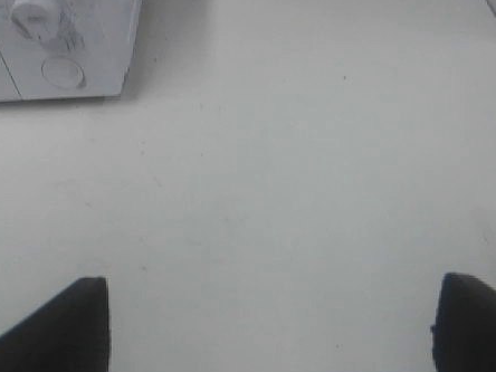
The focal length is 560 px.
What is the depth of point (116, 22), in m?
0.511
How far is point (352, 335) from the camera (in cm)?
38.4
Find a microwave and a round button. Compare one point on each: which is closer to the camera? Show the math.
Microwave: at (28, 8), depth ≈ 43.3 cm
Round button: at (63, 72), depth ≈ 50.0 cm
Depths: 43.3 < 50.0
Answer: microwave
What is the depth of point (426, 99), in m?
0.541
